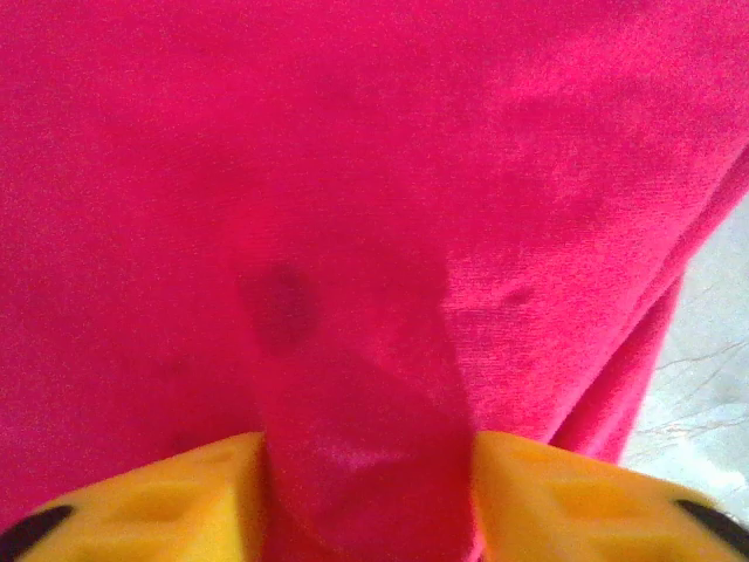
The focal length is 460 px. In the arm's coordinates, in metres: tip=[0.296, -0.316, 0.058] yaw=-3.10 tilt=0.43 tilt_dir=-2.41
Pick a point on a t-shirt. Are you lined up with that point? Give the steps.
T-shirt: pixel (351, 176)
Spot straight below the gripper: (370, 454)
Offset right in the picture ≈ 0.001 m
Offset up in the picture ≈ 0.056 m
Picture right, in the arm's axes = (cos(yaw), sin(yaw)) = (cos(-3.10), sin(-3.10)) = (-0.999, -0.042)
Picture up, in the arm's axes = (-sin(yaw), cos(yaw)) = (0.042, -0.999)
Move = offset right × picture right + offset up × picture up = 0.001 × (-0.999, -0.042) + 0.056 × (0.042, -0.999) = (0.001, -0.056) m
New position = tip + move = (0.296, -0.316) + (0.001, -0.056) = (0.297, -0.372) m
Distance to move = √(0.001² + (-0.056)²) = 0.056 m
Lined up (within 0.02 m)? 0.056 ≥ 0.02, so no
